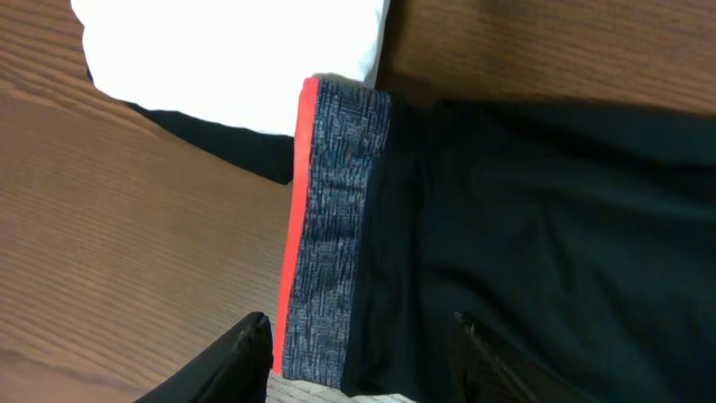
Facing the same way as the lens, would the black fabric near (540, 216) be off to your right or left?
Answer:
right
Suppose I mirror this picture across its horizontal axis. Would the black fabric near (540, 216) then appear on the right or left?
Answer:
right
